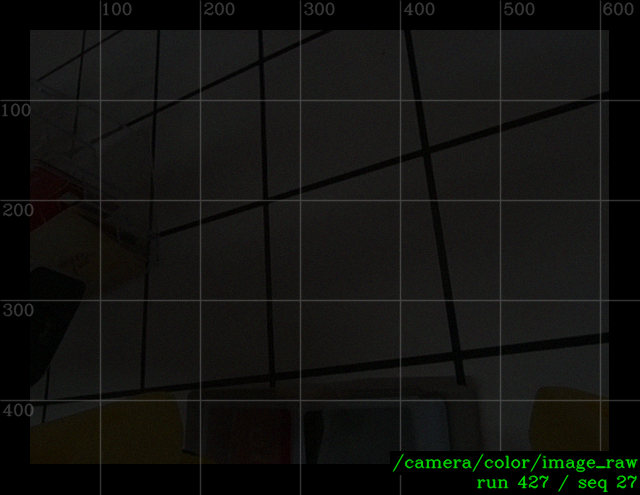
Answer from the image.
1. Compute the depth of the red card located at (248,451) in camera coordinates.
24.2 centimeters
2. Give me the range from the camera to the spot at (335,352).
23.8 centimeters
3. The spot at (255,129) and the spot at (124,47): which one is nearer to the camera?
the spot at (255,129)
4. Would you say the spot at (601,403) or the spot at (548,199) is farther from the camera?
the spot at (548,199)
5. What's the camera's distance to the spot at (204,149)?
32.3 centimeters
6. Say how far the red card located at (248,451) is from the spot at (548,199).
18.5 centimeters
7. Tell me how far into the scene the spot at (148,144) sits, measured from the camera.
35.5 centimeters
